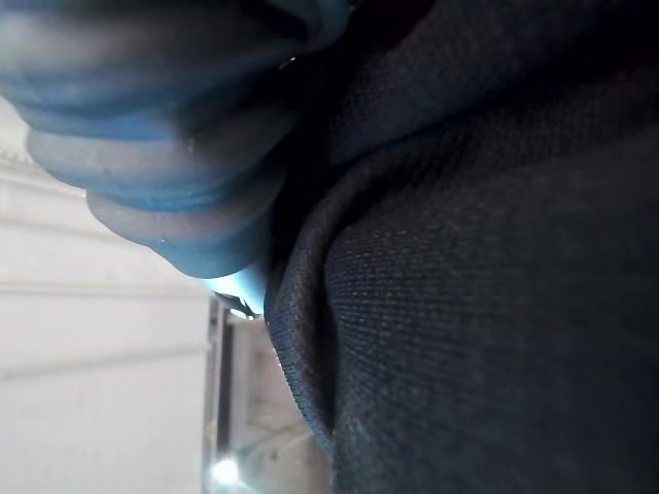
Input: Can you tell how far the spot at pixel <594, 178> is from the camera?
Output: 33 millimeters
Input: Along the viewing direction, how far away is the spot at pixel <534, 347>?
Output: 35 millimeters
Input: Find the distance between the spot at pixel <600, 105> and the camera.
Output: 40 millimeters
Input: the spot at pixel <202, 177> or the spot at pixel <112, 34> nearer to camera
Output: The spot at pixel <112, 34>
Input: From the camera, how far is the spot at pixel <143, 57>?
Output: 36 millimeters
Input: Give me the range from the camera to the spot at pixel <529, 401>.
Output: 38 millimeters
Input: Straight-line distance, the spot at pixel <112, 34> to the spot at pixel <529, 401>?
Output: 63 millimeters
